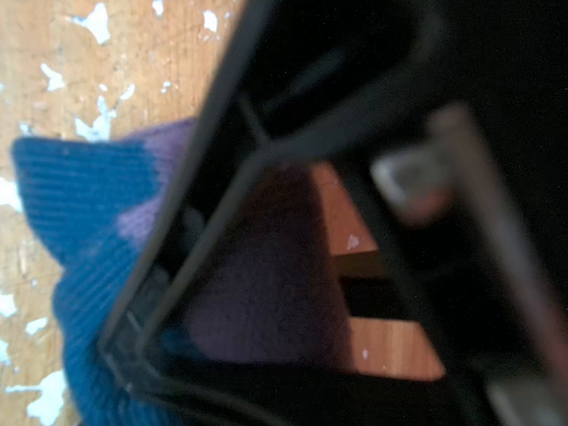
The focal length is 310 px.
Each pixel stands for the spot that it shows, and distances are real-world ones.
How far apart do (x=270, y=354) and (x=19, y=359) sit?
0.235 ft

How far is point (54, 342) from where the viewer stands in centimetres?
8.0

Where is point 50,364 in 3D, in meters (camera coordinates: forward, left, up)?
(0.080, 0.065, -0.040)

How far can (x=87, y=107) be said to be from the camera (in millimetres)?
80

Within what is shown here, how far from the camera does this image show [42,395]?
8.0 cm

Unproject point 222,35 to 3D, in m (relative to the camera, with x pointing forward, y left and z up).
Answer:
(0.101, 0.021, 0.056)

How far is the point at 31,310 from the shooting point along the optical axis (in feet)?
0.251

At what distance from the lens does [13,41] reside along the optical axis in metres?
0.069

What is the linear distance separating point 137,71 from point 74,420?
3.85 inches

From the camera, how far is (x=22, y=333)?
0.248 ft

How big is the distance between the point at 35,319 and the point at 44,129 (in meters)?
0.048

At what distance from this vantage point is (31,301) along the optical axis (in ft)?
0.250

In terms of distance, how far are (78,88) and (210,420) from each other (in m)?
0.083

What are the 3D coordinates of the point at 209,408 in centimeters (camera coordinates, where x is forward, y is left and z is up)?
(5.4, 1.3, -3.2)

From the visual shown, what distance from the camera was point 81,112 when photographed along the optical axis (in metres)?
0.079

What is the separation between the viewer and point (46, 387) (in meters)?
0.080

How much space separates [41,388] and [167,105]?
84 millimetres
